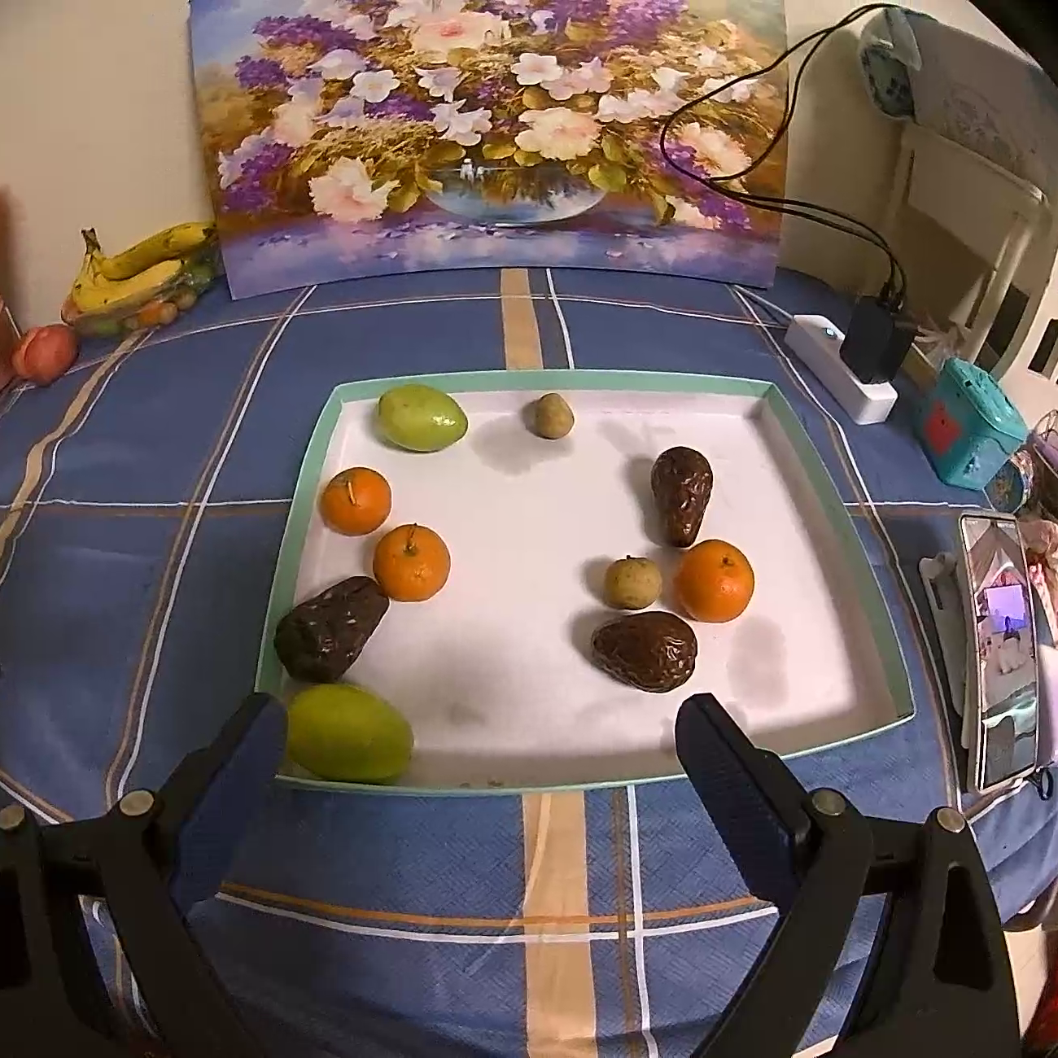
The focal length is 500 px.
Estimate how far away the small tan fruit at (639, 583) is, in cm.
22.8
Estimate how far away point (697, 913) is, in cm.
15.0
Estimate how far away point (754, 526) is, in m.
0.251
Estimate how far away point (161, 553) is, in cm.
26.3
